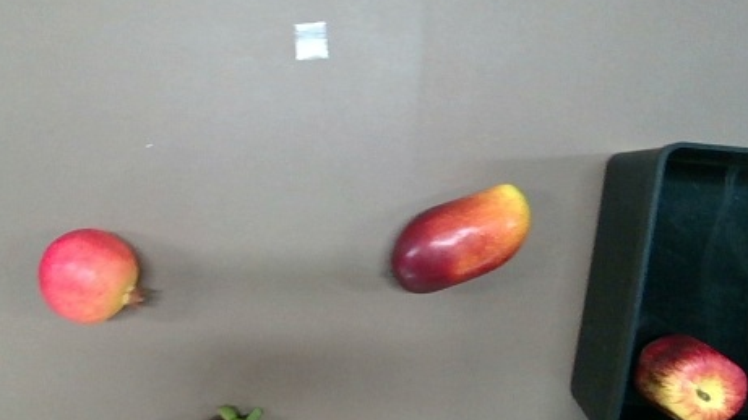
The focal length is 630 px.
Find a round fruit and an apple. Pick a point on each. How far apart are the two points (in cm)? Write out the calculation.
Round fruit: at (91, 278), depth ≈ 49.3 cm
Apple: at (688, 381), depth ≈ 49.0 cm
Offset across the image ≈ 47.6 cm
Depth offset = 49.3 - 49.0 = 0.3 cm
Straight-line distance = sqrt(offset across the image^2 + depth offset^2) = sqrt(47.6^2 + 0.3^2) = 47.6 cm
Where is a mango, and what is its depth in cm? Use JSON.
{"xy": [459, 239], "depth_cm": 48.5}
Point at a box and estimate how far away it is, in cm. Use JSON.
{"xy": [601, 307], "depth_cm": 50.8}
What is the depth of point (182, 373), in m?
0.57
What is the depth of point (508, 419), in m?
0.56
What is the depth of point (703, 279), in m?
0.54
